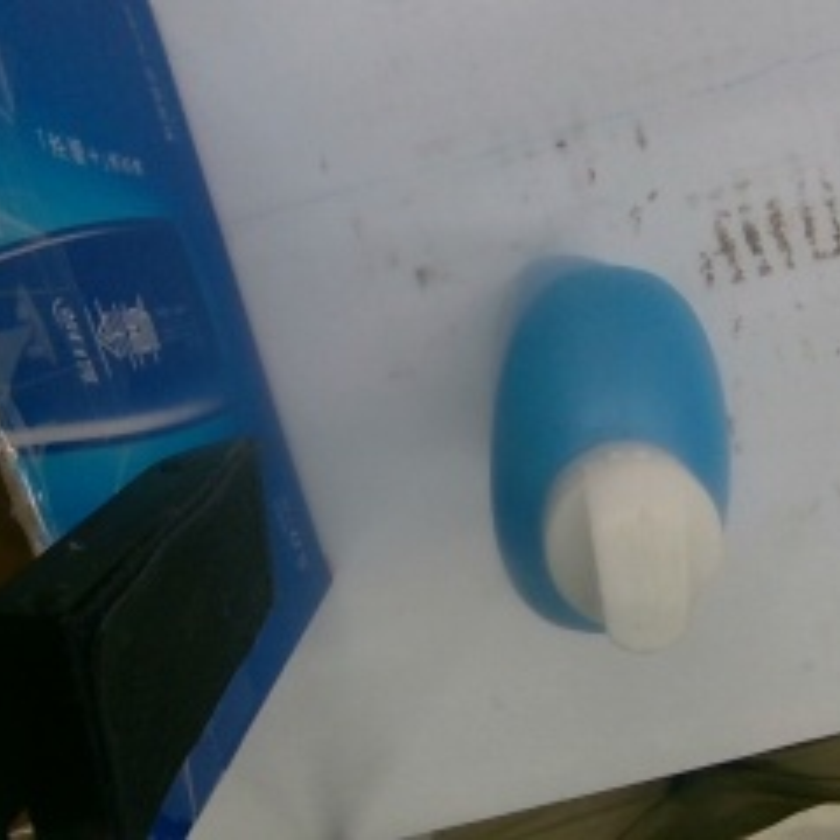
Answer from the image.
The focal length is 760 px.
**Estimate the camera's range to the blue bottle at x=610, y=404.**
15.7cm.

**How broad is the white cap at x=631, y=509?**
3.0cm.

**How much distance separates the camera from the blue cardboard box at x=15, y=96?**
18.2cm.

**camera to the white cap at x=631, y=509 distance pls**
13.4cm.

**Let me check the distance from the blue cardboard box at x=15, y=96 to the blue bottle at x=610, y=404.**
16.1cm.

